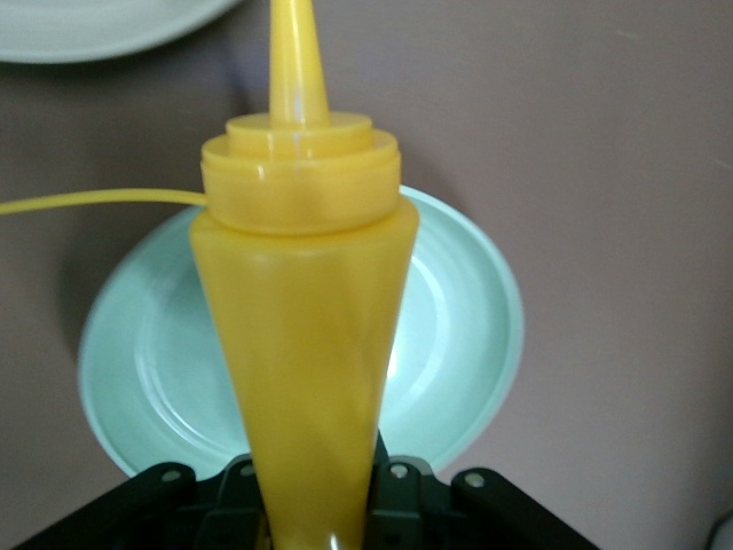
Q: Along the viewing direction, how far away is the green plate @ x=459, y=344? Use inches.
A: 10 in
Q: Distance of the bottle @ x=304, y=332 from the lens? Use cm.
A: 8 cm
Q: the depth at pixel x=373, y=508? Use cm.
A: 10 cm
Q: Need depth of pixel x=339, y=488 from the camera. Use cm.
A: 10 cm
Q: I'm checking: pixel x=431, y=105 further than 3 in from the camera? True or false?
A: true
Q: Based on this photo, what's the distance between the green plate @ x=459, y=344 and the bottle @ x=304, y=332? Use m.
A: 0.18 m
